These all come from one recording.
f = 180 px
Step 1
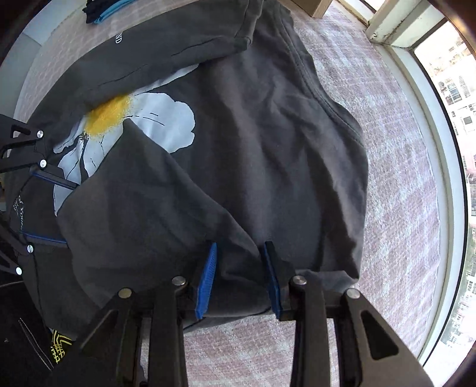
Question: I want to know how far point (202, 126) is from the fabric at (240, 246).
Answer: ~8.6 cm

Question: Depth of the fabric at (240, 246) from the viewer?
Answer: ~11.2 cm

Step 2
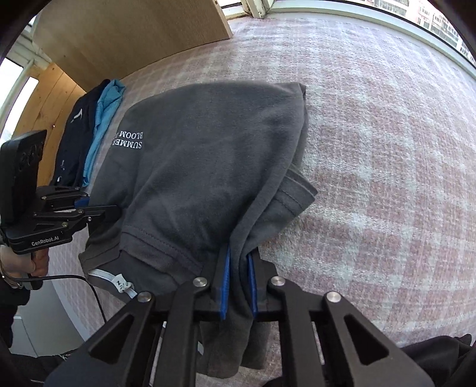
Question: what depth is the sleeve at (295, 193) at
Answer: ~11.7 cm

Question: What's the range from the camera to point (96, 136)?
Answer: ~24.5 cm

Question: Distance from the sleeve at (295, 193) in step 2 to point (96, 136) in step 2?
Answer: ~34.1 cm

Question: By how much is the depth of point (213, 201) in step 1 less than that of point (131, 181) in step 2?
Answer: 5.1 cm

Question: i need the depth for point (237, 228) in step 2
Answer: ~11.1 cm

